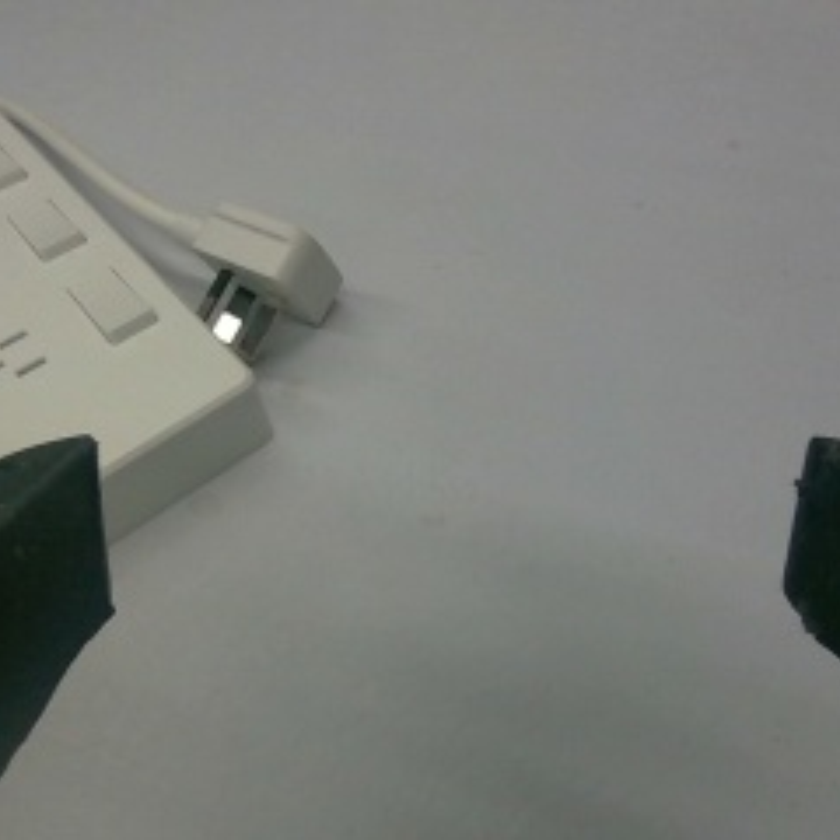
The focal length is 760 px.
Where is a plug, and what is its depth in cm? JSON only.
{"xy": [278, 274], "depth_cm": 20.4}
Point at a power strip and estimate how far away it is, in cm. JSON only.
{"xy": [5, 337], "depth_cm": 20.4}
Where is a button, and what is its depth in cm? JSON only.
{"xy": [110, 302], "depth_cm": 20.7}
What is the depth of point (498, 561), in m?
0.183
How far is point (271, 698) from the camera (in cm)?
16.6
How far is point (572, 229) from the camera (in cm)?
25.5
